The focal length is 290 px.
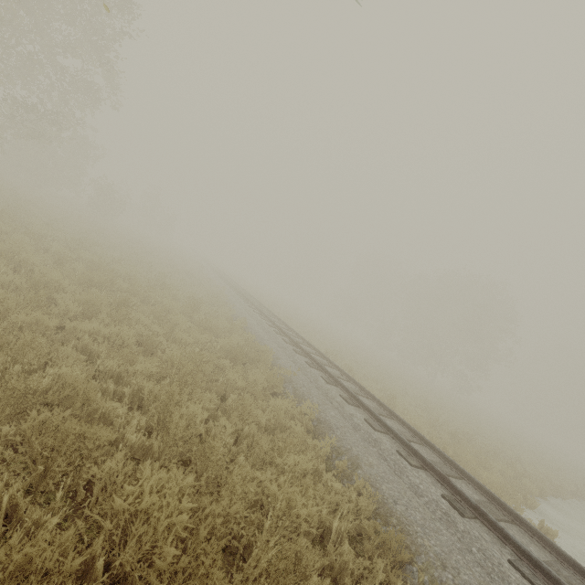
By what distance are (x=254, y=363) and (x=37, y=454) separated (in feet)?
21.4

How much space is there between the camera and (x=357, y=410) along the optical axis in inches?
328

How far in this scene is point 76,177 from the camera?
28.2m

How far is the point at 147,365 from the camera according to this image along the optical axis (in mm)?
5195

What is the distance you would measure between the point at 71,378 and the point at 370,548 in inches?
171

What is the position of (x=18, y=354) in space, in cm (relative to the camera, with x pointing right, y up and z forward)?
(-370, -83, 395)

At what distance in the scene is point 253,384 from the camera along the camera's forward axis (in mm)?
7160

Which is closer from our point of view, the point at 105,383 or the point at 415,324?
the point at 105,383

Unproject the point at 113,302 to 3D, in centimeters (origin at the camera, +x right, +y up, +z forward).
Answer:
(-444, -24, 727)

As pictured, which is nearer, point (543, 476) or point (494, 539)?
point (494, 539)

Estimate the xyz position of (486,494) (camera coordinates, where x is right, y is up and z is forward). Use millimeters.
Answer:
(4428, -4595, 6668)

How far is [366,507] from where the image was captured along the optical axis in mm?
4543

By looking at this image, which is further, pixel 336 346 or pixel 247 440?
pixel 336 346

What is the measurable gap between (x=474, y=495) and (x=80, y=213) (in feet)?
91.6

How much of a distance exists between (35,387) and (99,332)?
2.82 m

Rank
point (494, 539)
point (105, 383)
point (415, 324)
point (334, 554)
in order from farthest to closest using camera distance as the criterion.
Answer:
point (415, 324) > point (494, 539) > point (105, 383) > point (334, 554)

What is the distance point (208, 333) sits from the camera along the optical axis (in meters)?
9.10

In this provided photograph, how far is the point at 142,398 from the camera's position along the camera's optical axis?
4.71m

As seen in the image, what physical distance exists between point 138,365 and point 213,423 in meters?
1.62

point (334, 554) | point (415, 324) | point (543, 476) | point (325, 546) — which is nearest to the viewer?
point (334, 554)

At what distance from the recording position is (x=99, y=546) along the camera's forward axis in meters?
2.33

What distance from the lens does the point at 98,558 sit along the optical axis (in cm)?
229
